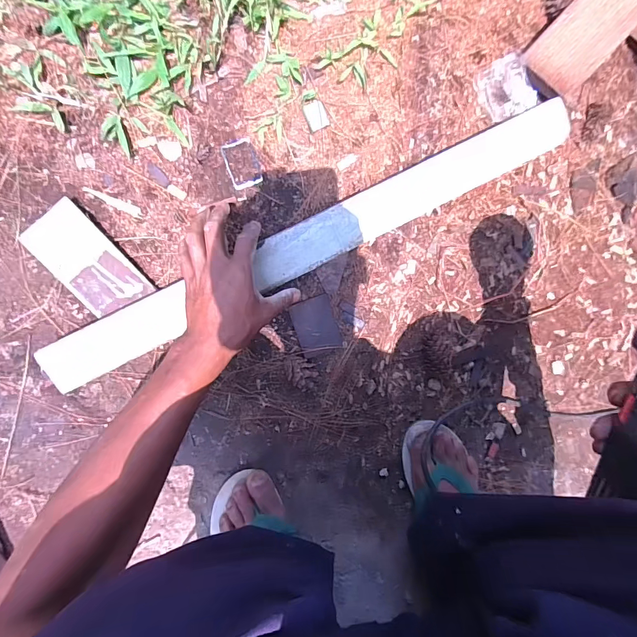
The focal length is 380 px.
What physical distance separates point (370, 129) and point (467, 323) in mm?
310

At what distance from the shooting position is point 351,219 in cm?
47.3

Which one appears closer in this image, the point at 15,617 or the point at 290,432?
the point at 15,617

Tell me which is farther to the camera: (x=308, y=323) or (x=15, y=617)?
(x=308, y=323)

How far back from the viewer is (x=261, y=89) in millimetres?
493

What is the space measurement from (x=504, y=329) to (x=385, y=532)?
0.349 metres

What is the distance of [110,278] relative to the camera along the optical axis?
1.572 ft

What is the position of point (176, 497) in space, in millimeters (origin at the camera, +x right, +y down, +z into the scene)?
(-191, 241, 506)

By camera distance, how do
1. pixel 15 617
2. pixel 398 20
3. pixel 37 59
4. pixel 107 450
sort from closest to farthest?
1. pixel 15 617
2. pixel 107 450
3. pixel 37 59
4. pixel 398 20

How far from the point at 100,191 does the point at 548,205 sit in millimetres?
629

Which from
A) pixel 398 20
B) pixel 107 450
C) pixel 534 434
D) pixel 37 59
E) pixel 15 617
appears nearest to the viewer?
pixel 15 617

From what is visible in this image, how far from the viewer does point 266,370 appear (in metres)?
0.527

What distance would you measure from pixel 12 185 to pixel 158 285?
0.686 feet

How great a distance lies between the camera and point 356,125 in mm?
520

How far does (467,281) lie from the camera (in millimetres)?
554

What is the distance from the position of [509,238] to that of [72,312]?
2.036ft

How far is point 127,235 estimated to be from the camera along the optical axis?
1.601 feet

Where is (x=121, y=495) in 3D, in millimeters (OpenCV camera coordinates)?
(-160, 144, 306)

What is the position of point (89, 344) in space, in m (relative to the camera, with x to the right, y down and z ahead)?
(-0.279, 0.032, 0.457)

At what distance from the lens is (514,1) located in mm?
541

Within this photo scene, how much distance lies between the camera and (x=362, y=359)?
54.3 centimetres

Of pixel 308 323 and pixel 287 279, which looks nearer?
pixel 287 279

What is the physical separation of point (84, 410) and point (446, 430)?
49.5 cm
